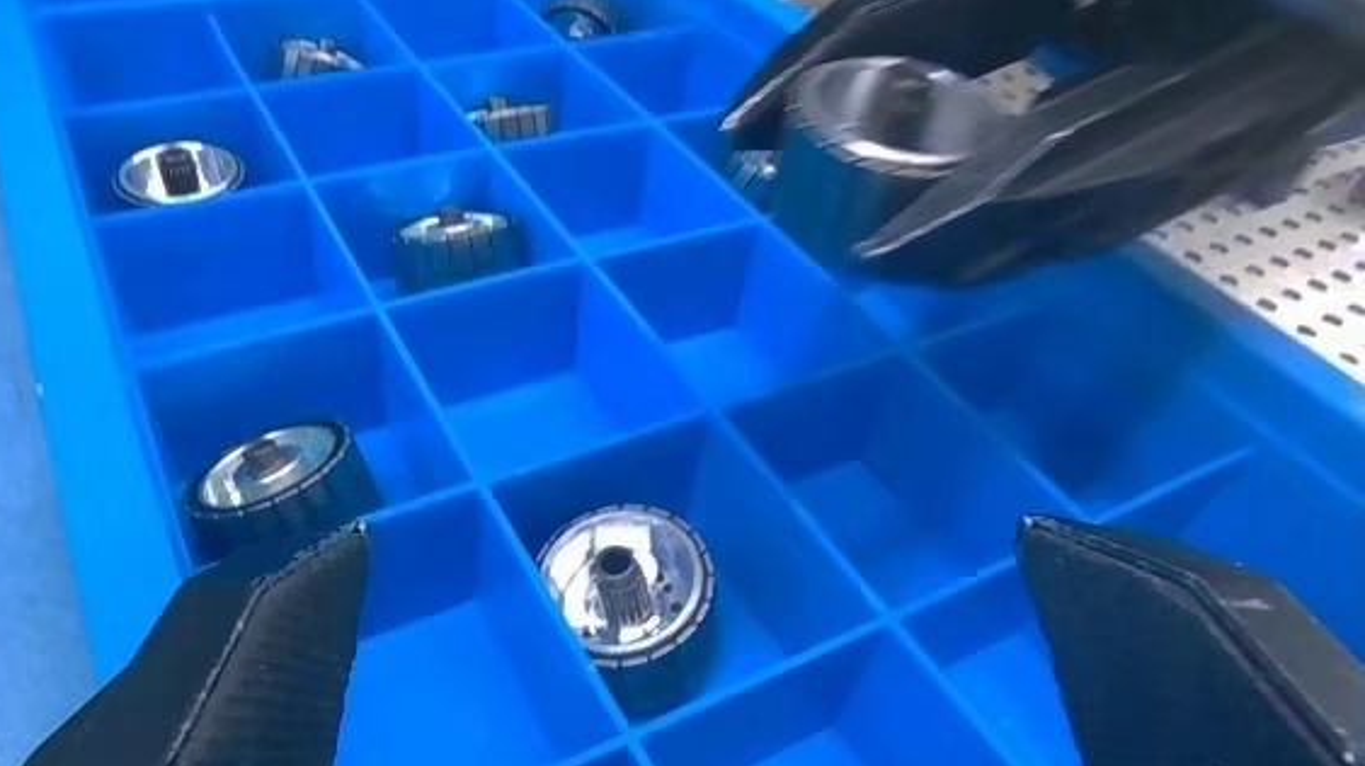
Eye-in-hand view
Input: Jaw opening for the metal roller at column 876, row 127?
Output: 4.0 cm
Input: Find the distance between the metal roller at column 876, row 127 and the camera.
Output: I'd estimate 17.2 cm.
